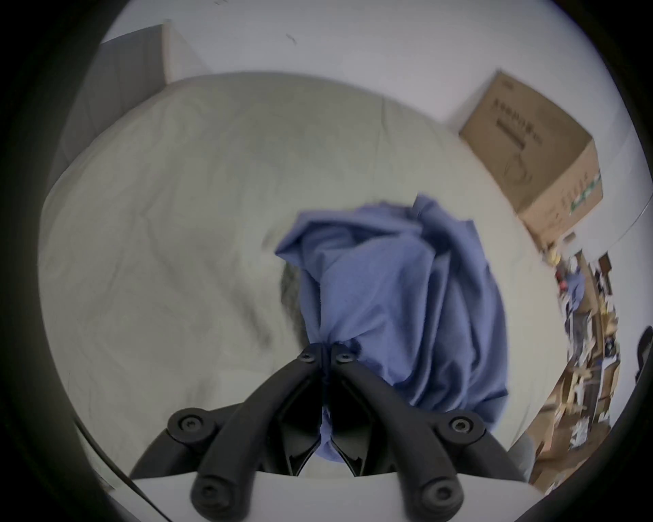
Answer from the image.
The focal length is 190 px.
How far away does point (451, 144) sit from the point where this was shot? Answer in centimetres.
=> 50.1 centimetres
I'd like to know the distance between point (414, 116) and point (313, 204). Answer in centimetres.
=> 67.3 centimetres
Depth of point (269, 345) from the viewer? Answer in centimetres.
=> 13.4 centimetres
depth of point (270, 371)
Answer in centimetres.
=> 12.6 centimetres
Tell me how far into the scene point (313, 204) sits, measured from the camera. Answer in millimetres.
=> 202 millimetres
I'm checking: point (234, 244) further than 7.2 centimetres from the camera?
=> yes
